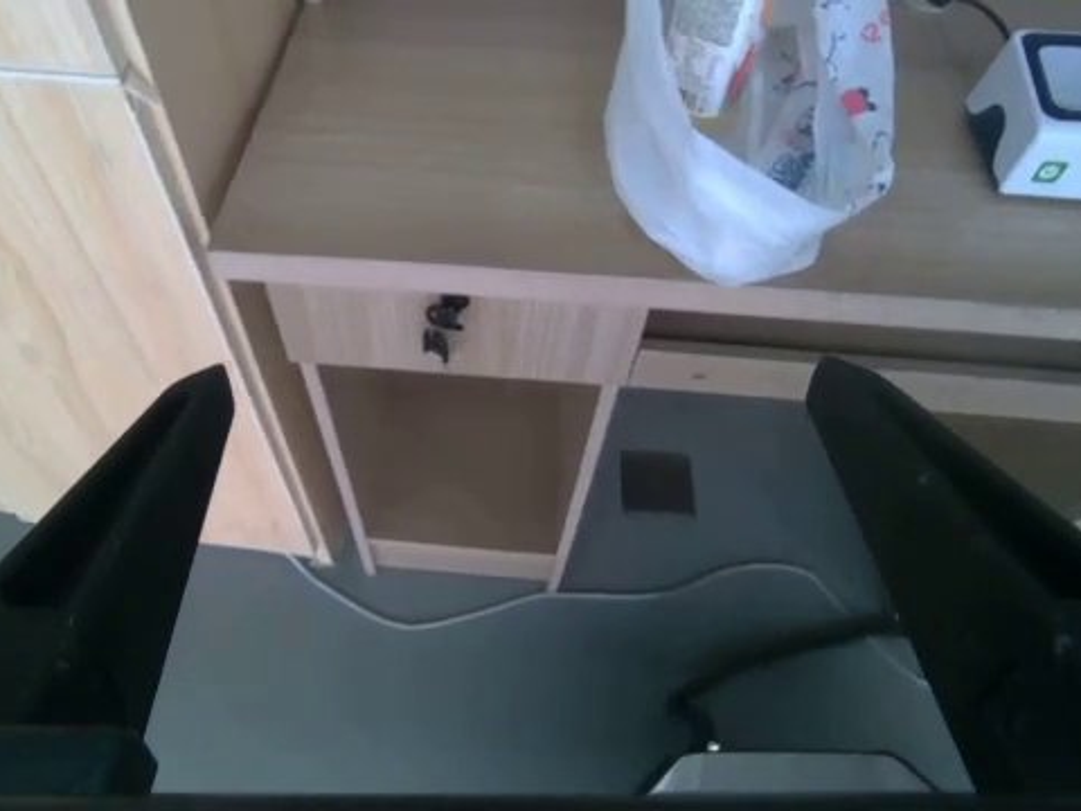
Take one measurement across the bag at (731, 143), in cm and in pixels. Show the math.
Real span: about 19.0 cm
Edge pixels: (606, 143), (890, 143)
Span in pixels = 890 - 606 = 284 px
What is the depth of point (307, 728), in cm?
104.6
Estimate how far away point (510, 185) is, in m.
0.573
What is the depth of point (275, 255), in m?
0.534
